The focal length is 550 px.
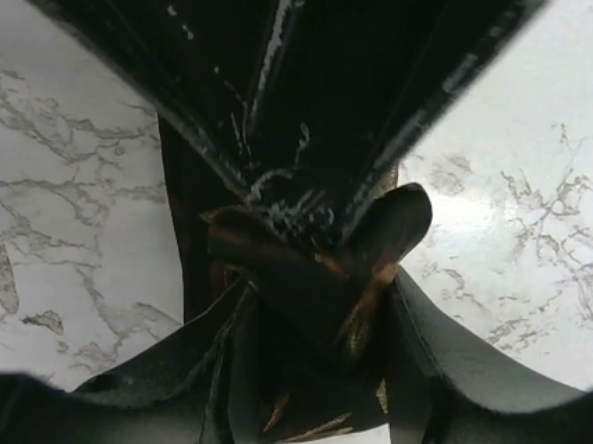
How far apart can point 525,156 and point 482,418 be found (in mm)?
132

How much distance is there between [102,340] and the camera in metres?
0.17

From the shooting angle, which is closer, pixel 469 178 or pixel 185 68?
pixel 185 68

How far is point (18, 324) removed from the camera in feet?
0.54

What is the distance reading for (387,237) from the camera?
0.384 ft

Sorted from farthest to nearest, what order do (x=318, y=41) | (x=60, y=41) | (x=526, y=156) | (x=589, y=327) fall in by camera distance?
(x=589, y=327), (x=526, y=156), (x=60, y=41), (x=318, y=41)

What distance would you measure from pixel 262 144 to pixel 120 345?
0.358 ft

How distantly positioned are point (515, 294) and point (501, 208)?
0.102ft

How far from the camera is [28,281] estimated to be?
0.16 meters

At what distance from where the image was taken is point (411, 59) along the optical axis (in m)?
0.06

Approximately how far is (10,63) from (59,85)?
13mm

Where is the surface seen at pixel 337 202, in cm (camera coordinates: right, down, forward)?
(0.7, -0.3, 9.3)

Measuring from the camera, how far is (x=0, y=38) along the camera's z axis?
0.469ft

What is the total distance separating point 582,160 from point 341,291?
104 mm

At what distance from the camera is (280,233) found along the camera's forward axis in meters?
0.10

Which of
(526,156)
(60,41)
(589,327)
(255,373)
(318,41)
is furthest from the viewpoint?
(589,327)

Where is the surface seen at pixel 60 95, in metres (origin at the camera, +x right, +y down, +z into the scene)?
(-0.063, -0.034, 0.148)

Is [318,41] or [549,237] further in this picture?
[549,237]

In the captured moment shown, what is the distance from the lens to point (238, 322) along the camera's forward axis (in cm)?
10.4

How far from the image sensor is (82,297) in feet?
0.54

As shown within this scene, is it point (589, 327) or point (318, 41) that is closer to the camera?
point (318, 41)

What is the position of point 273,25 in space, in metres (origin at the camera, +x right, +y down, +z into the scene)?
(-0.003, -0.024, 0.068)

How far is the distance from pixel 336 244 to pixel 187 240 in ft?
0.22
